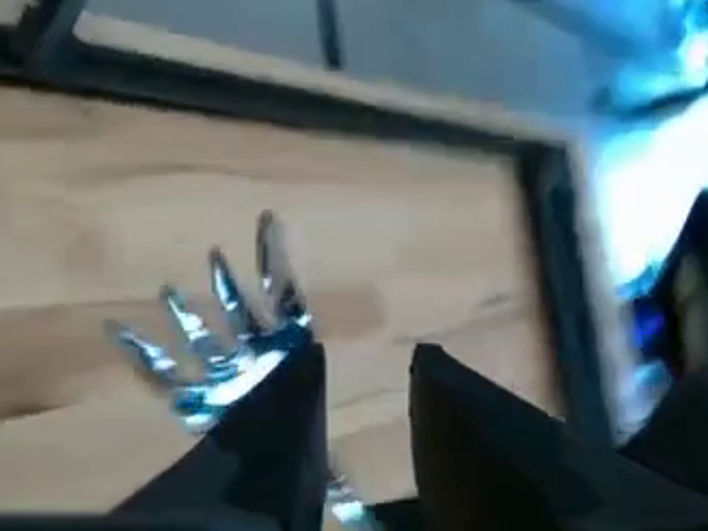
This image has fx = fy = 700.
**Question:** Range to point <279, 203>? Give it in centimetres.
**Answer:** 40.4

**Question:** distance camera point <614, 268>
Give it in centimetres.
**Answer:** 73.6

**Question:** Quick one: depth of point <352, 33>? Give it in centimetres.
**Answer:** 182.5

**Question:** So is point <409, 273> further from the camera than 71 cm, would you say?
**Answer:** no

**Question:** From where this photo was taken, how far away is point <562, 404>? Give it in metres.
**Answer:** 0.613

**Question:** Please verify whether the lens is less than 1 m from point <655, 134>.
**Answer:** no

